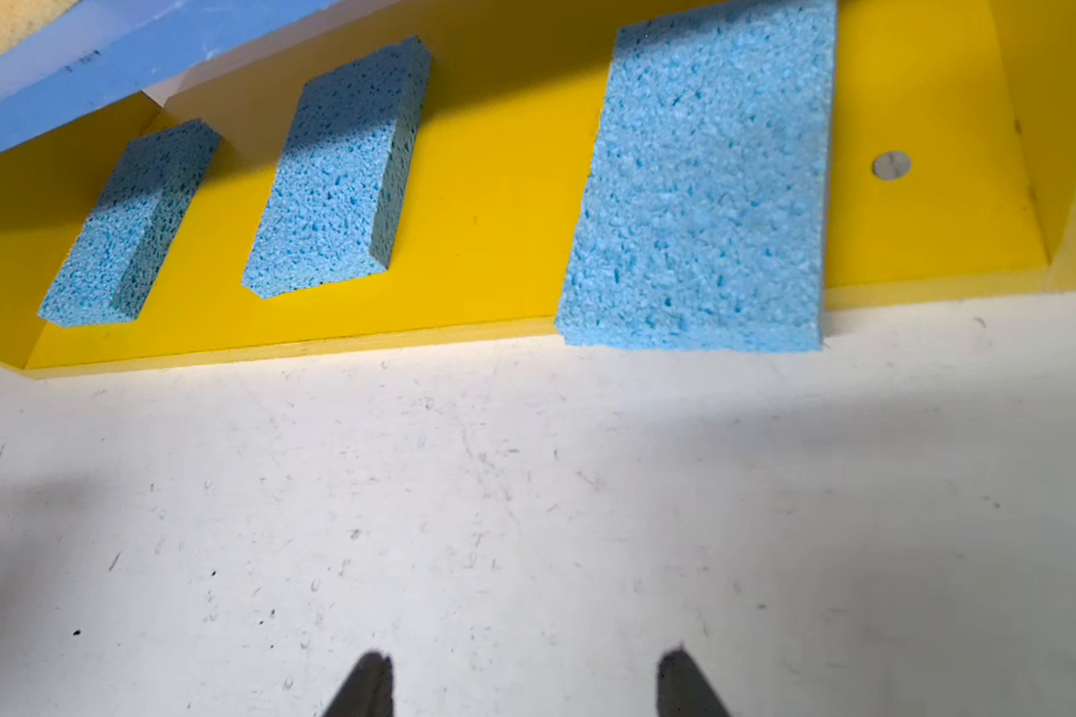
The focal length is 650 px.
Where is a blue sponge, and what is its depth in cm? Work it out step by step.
Pixel: (695, 268)
Edges: (593, 157), (828, 168)
Apparent size = √((828 - 593)² + (168 - 157)²) = 235 px
Physical size ≈ 7.4 cm
Distance = focal length · physical size / apparent size = 650 · 7.4 / 235 = 20.5 cm
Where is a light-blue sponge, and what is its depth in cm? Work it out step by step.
Pixel: (100, 288)
Edges: (82, 326), (183, 123)
Apparent size = √((183 - 82)² + (326 - 123)²) = 227 px
Physical size ≈ 12.5 cm
Distance = focal length · physical size / apparent size = 650 · 12.5 / 227 = 35.8 cm
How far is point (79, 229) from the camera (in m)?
0.420
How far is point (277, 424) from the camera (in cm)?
27.9
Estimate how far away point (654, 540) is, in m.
0.184
